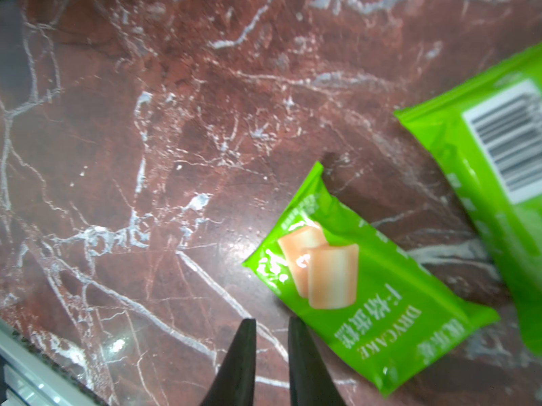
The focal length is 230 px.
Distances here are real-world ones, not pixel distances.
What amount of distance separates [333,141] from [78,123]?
171 mm

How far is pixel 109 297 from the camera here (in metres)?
0.166

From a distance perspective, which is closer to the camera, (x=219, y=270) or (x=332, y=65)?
(x=332, y=65)

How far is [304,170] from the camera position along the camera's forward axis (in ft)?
0.323

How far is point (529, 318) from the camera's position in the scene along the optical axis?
0.068m

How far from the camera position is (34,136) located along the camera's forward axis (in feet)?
0.584

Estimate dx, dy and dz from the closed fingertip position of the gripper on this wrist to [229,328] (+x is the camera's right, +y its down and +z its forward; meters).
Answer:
(-0.023, 0.014, 0.030)

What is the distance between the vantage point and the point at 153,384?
15.9 centimetres

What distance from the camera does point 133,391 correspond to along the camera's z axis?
0.169m

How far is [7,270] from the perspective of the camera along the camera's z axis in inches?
8.95

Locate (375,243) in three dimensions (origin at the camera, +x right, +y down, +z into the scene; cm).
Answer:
(3.6, 1.3, 7.9)

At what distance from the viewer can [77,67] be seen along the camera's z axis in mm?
148

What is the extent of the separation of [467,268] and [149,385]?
0.655ft

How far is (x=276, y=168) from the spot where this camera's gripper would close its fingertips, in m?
0.064

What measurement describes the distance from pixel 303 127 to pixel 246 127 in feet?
0.089

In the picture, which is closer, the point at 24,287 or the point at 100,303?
the point at 100,303

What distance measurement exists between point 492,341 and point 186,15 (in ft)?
0.589

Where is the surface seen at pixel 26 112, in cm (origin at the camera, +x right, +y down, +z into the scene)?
(-19.2, -6.7, 17.8)

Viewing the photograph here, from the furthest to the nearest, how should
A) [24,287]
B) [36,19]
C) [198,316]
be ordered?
[24,287]
[36,19]
[198,316]

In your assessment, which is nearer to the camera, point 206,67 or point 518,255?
point 518,255

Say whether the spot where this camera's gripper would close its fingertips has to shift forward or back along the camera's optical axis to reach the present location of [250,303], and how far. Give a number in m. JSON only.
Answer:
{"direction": "forward", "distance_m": 0.022}

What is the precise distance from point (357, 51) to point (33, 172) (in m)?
0.250

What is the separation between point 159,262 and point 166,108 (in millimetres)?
85

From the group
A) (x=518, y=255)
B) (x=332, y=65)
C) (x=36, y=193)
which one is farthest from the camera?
(x=36, y=193)

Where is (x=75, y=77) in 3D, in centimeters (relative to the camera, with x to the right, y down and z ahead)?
(-13.0, -7.7, 15.0)

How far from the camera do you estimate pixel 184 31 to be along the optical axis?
0.113m

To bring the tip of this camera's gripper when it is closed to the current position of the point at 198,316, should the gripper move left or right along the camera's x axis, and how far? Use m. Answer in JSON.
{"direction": "left", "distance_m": 0.043}
